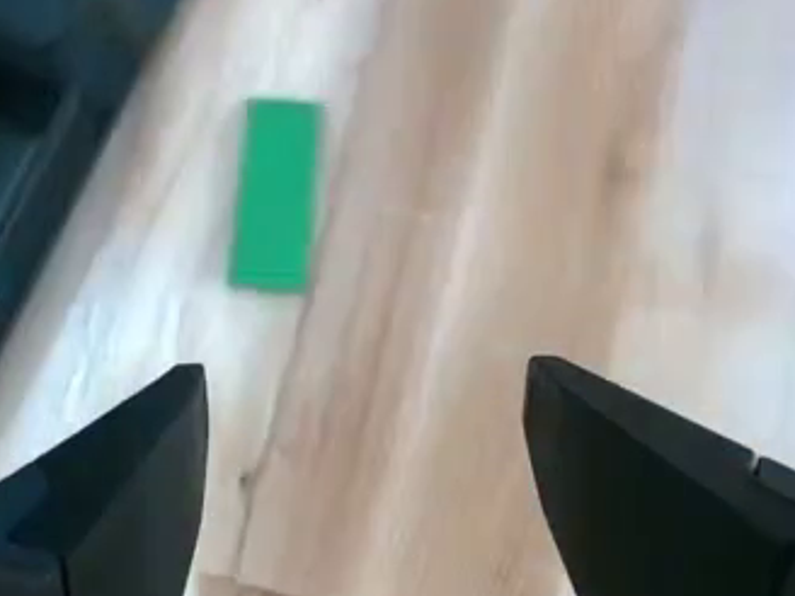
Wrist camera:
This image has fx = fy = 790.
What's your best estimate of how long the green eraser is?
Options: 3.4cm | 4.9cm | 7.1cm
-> 4.9cm
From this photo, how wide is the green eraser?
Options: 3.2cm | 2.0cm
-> 2.0cm
